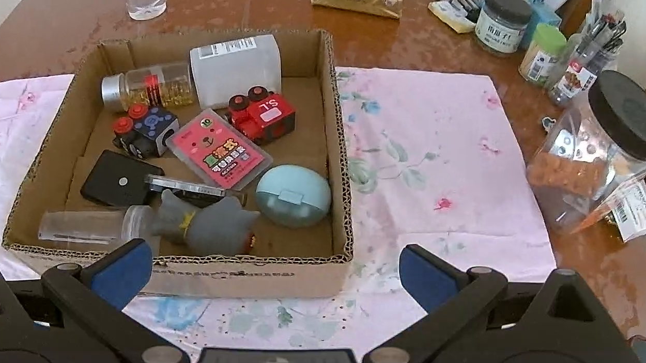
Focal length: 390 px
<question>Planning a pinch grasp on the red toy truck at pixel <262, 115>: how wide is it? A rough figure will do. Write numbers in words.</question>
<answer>Five centimetres</answer>
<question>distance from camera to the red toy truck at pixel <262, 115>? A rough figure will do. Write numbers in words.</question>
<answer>Thirty-four centimetres</answer>
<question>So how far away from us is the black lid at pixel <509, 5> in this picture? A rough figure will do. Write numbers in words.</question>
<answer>Forty-two centimetres</answer>
